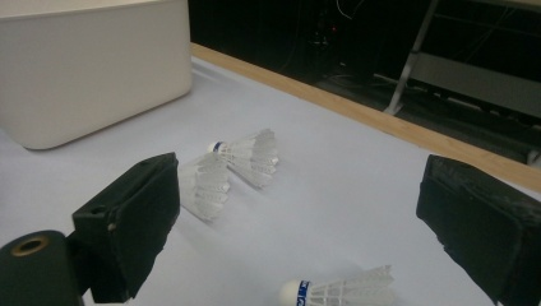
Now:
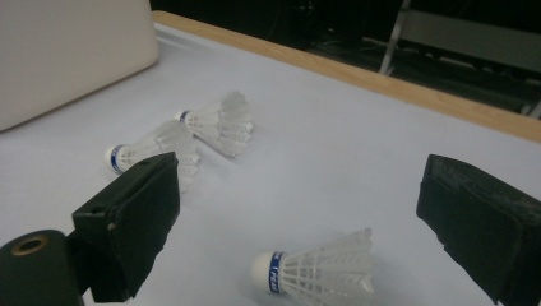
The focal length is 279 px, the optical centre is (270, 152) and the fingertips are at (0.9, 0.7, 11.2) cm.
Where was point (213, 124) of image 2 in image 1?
[246, 157]
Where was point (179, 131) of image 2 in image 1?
[213, 161]
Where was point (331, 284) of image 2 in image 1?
out of view
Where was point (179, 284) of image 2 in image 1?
out of view
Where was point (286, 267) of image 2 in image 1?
[313, 296]
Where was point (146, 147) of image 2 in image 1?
[186, 174]
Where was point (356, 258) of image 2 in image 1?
[380, 291]
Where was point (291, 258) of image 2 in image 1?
[317, 287]
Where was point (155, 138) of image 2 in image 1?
[193, 166]
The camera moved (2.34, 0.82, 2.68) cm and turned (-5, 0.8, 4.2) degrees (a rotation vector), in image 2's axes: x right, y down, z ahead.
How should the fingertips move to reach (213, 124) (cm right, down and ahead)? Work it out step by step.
Same point in image 1: (246, 157)
Lens distortion: small
With the camera's turn undone = (246, 157) rotated by (5, -0.8, -4.2) degrees = (242, 135)
Disparity in x = 242 - 213 = 29 px
Pixels from centre = 242 - 270 = -28 px
Depth = (focal length · move right - pixels from centre · move ahead) / disparity = (279 · 2.34 - (-28) · 2.68) / 29 = (652.86 - (-75.04)) / 29 = 727.9 / 29 = 25.1 cm
Right of the camera = (x - centre x) · depth / focal length = (213 - 270) · 25.1 / 279 = -5.1 cm
Down from the camera = (y - centre y) · depth / focal length = (124 - 152) · 25.1 / 279 = -2.5 cm
From the fingertips = (right, down, depth) - fingertips = (-5.1, -2.5, 25.1) - (0.9, 0.7, 11.2) = (-6.0, -3.2, 13.9) cm
Between the fingers? no
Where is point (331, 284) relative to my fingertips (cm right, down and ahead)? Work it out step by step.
Same point in image 1: out of view, so can't triangulate
Estimated depth ≈ 15.3 cm
Right of the camera = (x - centre x) · depth / focal length = (331 - 270) · 15.3 / 279 = 3.3 cm
Down from the camera = (y - centre y) · depth / focal length = (284 - 152) · 15.3 / 279 = 7.2 cm
From the fingertips = (right, down, depth) - fingertips = (3.3, 7.2, 15.3) - (0.9, 0.7, 11.2) = (2.4, 6.5, 4.1) cm
Between the fingers? no
